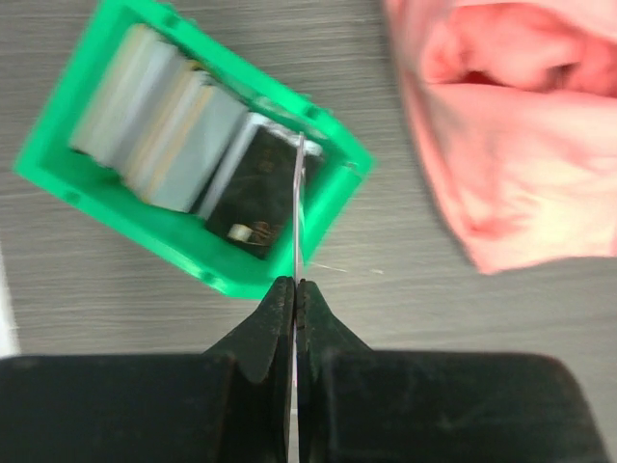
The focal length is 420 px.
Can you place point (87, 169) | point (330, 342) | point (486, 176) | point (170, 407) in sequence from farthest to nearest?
point (486, 176), point (87, 169), point (330, 342), point (170, 407)

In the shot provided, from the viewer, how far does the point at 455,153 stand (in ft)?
0.948

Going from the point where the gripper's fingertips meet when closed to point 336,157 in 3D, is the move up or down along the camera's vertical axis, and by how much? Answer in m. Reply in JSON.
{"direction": "up", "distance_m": 0.067}

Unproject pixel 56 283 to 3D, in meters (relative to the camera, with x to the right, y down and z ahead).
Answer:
(-0.197, 0.040, 0.319)

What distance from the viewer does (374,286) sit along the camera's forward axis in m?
0.334

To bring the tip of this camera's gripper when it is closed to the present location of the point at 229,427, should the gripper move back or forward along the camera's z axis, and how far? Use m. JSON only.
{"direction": "back", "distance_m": 0.113}

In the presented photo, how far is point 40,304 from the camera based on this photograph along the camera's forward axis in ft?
1.056

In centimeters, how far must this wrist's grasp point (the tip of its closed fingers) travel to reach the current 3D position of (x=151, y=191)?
15.3

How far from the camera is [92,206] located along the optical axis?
233 millimetres

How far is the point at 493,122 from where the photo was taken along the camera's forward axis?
257 mm

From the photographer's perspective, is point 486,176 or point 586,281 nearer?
point 486,176

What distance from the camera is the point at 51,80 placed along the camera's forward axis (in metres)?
0.292

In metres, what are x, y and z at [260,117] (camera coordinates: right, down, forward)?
(-0.033, -0.080, 0.290)

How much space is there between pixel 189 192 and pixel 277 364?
0.756 feet

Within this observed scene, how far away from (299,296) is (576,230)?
289 mm

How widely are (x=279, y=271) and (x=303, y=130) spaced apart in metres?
0.101

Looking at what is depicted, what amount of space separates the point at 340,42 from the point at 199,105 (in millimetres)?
116

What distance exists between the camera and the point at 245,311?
33.2 cm

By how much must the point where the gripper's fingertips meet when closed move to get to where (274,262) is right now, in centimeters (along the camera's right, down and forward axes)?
(-1.9, 0.4, 15.4)

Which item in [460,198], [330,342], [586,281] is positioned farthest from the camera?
[586,281]

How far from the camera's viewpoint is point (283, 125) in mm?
289

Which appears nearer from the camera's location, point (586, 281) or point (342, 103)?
point (342, 103)

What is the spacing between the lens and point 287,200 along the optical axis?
0.302 m

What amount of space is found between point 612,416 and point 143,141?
17.53 inches

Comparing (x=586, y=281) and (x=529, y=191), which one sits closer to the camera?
(x=529, y=191)

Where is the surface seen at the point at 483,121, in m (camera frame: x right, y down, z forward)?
(0.108, -0.068, 0.258)

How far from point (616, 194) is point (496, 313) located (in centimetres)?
12.7
